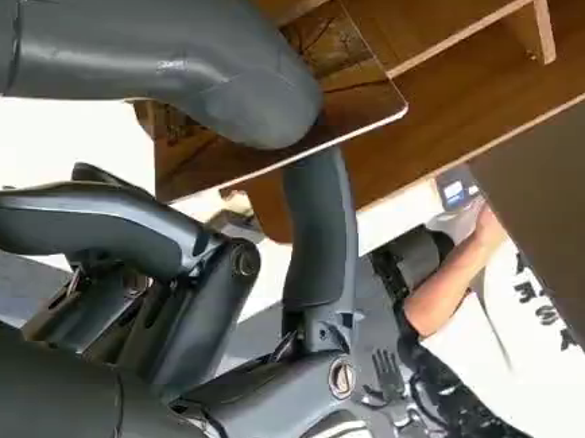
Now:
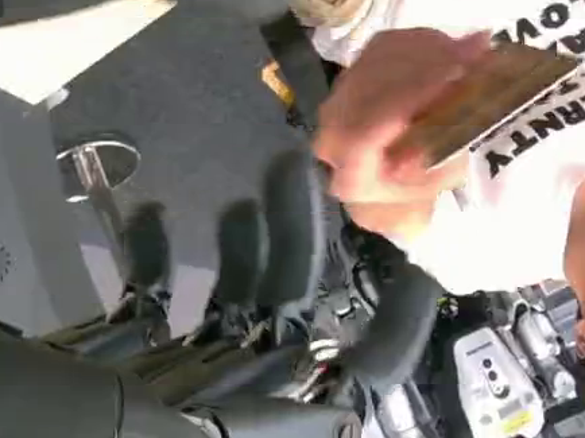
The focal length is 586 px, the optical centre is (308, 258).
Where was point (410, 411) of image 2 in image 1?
out of view
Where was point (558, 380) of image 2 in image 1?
out of view
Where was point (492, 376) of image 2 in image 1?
out of view
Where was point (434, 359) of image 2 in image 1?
out of view
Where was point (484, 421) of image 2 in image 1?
out of view
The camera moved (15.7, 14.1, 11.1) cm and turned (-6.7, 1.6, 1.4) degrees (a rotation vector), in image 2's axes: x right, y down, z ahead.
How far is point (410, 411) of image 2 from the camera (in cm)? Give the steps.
Match in image 1: out of view, so can't triangulate
Depth ≈ 182.3 cm
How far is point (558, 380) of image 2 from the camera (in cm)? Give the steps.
Match in image 1: out of view, so can't triangulate
Depth ≈ 197.5 cm
